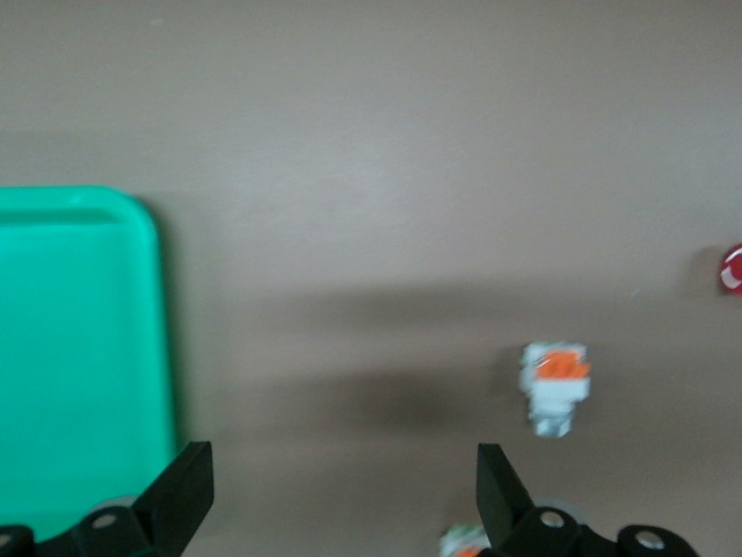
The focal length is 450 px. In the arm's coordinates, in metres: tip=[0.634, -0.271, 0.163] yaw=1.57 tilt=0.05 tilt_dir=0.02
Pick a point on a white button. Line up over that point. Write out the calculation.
White button: at (554, 386)
Where the gripper would land: (360, 337)
Gap right in the picture: about 0.135 m
Gap up in the picture: about -0.031 m
Picture right, in the arm's axes = (cos(yaw), sin(yaw)) = (cos(1.57), sin(1.57)) = (0.001, 1.000)
Picture up, in the arm's axes = (-sin(yaw), cos(yaw)) = (-1.000, 0.001)
Move = gap right * picture right + gap up * picture up = 0.135 * (0.001, 1.000) + (-0.031) * (-1.000, 0.001) = (0.031, 0.135) m
Target = tip + move = (0.634, -0.271) + (0.031, 0.135) = (0.665, -0.136) m
Length of the move = sqrt(0.031^2 + 0.135^2) = 0.139 m
Lined up before moving (within 0.02 m)? 0.139 >= 0.02, so no
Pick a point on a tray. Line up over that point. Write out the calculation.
Tray: at (70, 348)
Where the gripper would land: (360, 337)
Gap right in the picture: about -0.217 m
Gap up in the picture: about -0.005 m
Picture right, in the arm's axes = (cos(yaw), sin(yaw)) = (cos(1.57), sin(1.57)) = (0.001, 1.000)
Picture up, in the arm's axes = (-sin(yaw), cos(yaw)) = (-1.000, 0.001)
Move = gap right * picture right + gap up * picture up = -0.217 * (0.001, 1.000) + (-0.005) * (-1.000, 0.001) = (0.005, -0.217) m
Target = tip + move = (0.634, -0.271) + (0.005, -0.217) = (0.639, -0.488) m
Length of the move = sqrt(0.005^2 + (-0.217)^2) = 0.217 m
Lined up before moving (within 0.02 m)? 0.217 >= 0.02, so no
